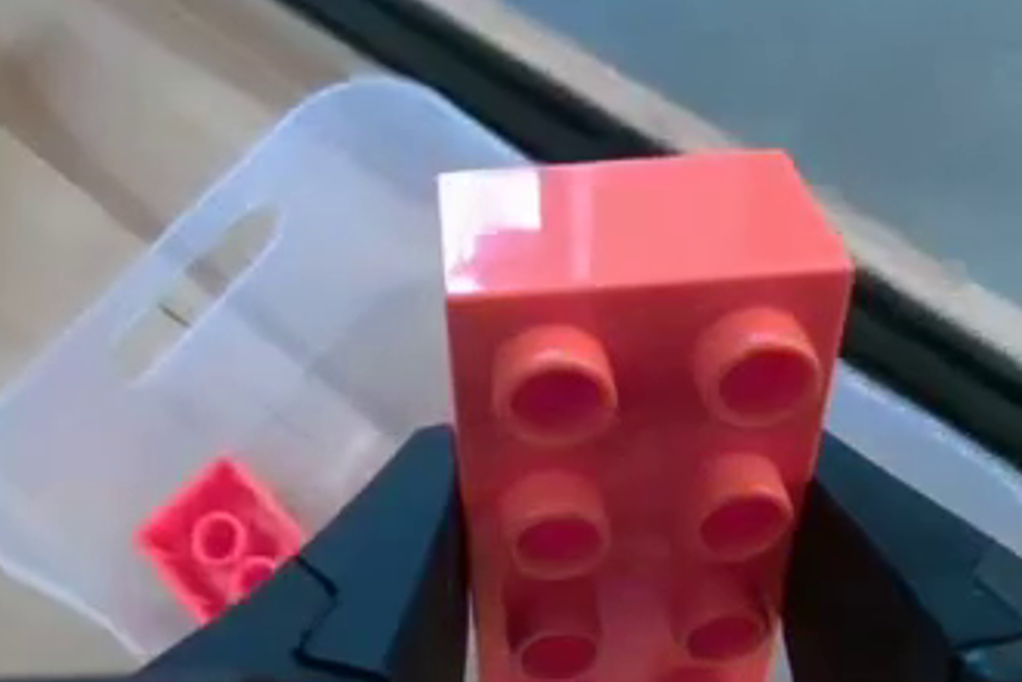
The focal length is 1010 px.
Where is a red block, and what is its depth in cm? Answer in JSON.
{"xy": [220, 538], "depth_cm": 26.2}
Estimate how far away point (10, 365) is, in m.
0.314
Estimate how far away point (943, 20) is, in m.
1.364
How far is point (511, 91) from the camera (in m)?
0.329
